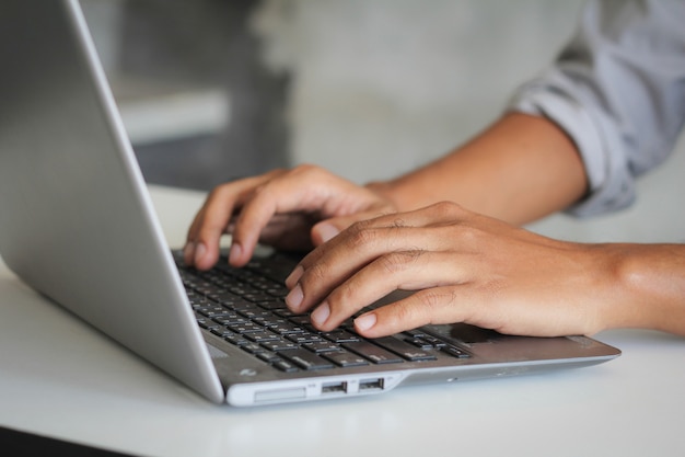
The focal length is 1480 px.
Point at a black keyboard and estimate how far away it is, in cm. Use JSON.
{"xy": [283, 329], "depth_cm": 86.8}
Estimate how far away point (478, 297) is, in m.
0.873
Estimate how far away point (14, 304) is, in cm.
97.5
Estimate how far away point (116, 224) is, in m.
0.758
